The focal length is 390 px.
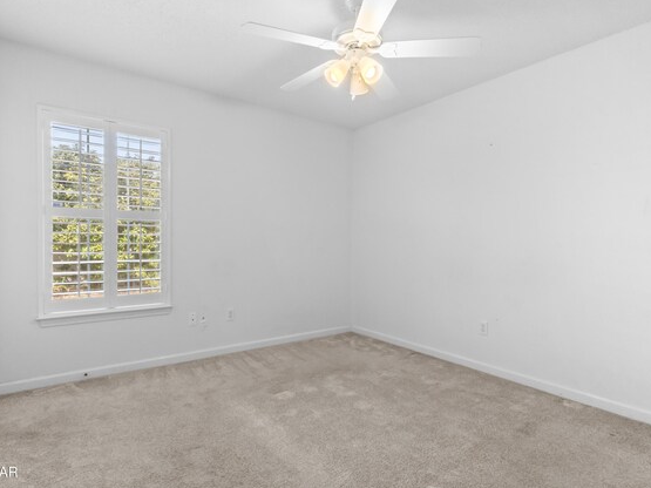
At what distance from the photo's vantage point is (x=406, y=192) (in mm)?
4192

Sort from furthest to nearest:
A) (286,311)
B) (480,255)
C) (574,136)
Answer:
(286,311) → (480,255) → (574,136)

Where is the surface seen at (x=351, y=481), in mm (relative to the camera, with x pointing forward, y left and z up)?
(1831, -119, -1116)

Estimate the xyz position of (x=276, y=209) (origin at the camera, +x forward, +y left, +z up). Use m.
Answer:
(4.18, 0.54, 0.37)

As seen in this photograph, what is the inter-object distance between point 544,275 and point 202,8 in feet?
10.0

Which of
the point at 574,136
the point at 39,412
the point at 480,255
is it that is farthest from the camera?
the point at 480,255

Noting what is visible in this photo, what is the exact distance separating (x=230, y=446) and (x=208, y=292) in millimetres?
1811

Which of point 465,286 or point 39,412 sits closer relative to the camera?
point 39,412

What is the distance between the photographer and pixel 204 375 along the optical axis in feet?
10.4

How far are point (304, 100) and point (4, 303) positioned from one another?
3.04 metres

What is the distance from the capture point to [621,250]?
270cm

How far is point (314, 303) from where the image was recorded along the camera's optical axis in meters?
4.51

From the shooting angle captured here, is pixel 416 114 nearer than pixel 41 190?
No

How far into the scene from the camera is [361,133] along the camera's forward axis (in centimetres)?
472

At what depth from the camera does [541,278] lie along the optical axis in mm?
3103

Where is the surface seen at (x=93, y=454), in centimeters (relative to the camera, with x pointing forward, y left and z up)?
(198, 122, -110)

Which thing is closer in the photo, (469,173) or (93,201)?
(93,201)

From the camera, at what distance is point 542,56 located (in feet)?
9.85

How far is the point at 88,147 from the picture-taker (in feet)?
9.89

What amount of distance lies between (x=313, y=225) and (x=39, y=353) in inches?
111

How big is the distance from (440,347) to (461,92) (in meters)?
2.41

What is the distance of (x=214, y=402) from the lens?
2.65 m

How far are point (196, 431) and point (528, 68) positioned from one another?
11.7 feet
